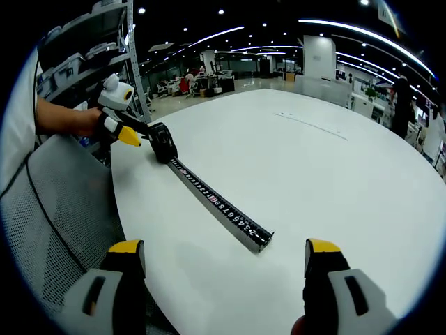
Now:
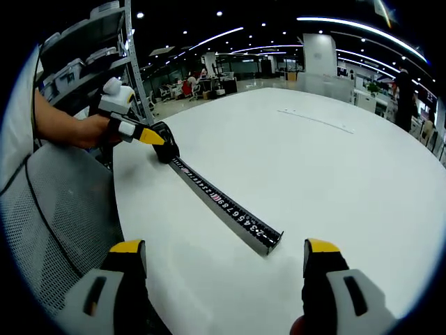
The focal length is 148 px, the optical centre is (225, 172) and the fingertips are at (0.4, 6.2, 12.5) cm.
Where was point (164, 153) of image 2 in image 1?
[162, 153]
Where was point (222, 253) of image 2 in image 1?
[218, 251]
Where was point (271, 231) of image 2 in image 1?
[263, 231]
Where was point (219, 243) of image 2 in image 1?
[216, 241]
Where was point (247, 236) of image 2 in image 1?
[242, 235]
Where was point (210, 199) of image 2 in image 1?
[207, 200]
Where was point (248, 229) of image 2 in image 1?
[242, 229]
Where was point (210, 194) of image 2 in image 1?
[207, 195]
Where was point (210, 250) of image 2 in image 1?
[207, 248]
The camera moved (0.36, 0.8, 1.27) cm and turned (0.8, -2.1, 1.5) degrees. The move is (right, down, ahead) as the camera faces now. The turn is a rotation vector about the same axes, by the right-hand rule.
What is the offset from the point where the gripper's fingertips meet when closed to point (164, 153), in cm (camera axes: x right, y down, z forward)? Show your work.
Same point in image 1: (162, 153)
Lens distortion: small
With the camera's turn undone = (162, 153) rotated by (-0.8, 2.1, -1.5) degrees = (168, 157)
Disparity in x = 168 - 164 = 4 px, too small to triangulate
Estimated depth ≈ 29.7 cm
Right of the camera ≈ -13.2 cm
Down from the camera ≈ -4.2 cm
Offset = (right, down, depth) - fingertips = (-13.2, -4.2, 29.7) - (0.4, 6.2, 12.5) = (-13.6, -10.4, 17.2) cm
Would the fingertips close on that exact spot? no
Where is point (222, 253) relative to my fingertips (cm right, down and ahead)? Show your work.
Same point in image 1: (218, 251)
Lens distortion: too large to triangulate
Estimated depth ≈ 14.8 cm
Right of the camera ≈ -0.3 cm
Down from the camera ≈ 9.1 cm
Offset = (right, down, depth) - fingertips = (-0.3, 9.1, 14.8) - (0.4, 6.2, 12.5) = (-0.7, 2.9, 2.3) cm
Would the fingertips close on that exact spot? no
